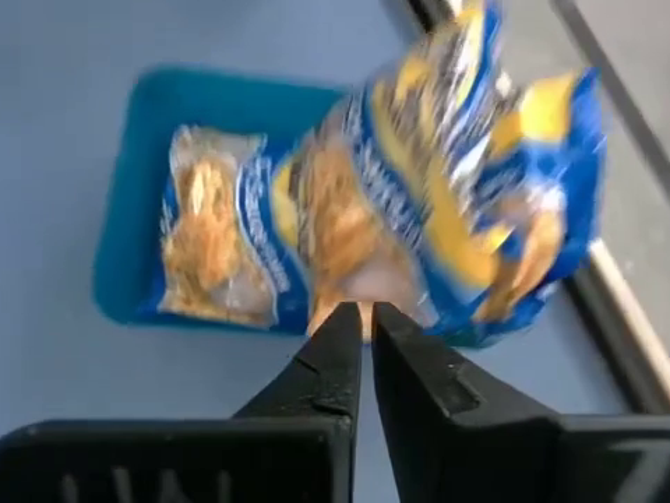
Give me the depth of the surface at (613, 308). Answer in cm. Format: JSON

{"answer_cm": 26.9}

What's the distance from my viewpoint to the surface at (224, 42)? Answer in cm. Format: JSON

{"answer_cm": 29.1}

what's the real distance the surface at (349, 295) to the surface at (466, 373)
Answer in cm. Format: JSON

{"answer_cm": 10.8}

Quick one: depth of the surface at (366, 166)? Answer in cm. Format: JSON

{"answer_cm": 17.4}

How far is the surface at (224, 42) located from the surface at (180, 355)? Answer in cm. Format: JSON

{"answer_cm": 19.5}

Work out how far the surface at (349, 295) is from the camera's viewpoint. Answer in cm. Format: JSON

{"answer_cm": 17.8}

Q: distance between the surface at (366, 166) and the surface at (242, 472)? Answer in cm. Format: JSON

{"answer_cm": 14.8}

